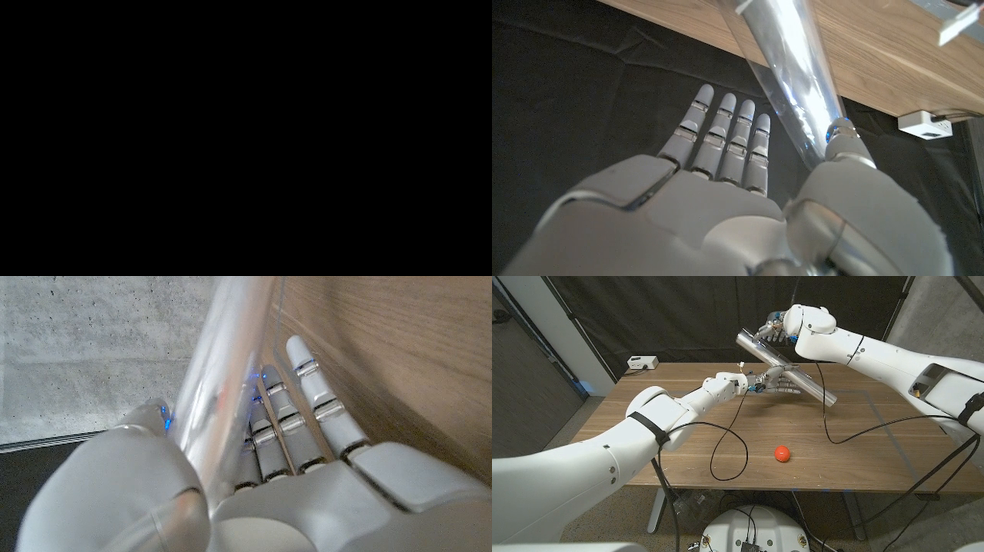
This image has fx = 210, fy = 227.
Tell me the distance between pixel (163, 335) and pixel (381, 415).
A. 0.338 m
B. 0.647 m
B.

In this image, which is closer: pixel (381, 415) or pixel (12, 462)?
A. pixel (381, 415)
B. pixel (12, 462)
A.

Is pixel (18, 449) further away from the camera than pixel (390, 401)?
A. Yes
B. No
A.

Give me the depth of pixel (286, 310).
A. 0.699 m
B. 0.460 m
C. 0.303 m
B.

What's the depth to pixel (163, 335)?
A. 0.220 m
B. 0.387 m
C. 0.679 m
C.

